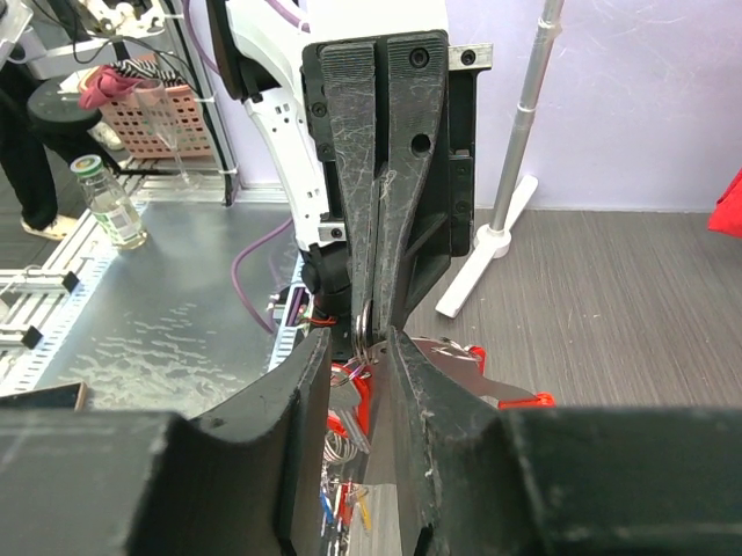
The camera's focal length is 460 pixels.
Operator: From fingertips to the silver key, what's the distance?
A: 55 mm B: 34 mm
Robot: B
